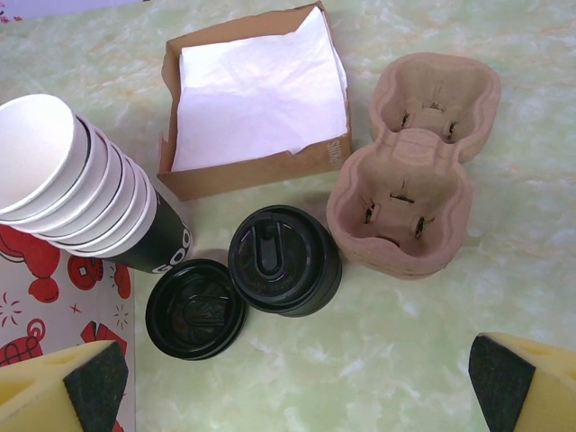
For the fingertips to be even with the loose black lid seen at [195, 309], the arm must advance 19.0 centimetres.
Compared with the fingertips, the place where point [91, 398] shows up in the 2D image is lower.
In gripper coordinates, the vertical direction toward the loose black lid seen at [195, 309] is down.
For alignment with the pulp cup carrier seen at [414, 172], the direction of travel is right.
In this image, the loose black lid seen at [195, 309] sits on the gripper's left.
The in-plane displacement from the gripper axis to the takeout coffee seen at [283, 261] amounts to 0.7 centimetres left and 7.4 centimetres down.
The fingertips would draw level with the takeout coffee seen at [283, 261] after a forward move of 16.5 centimetres.
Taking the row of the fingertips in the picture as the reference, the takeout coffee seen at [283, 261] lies above it.
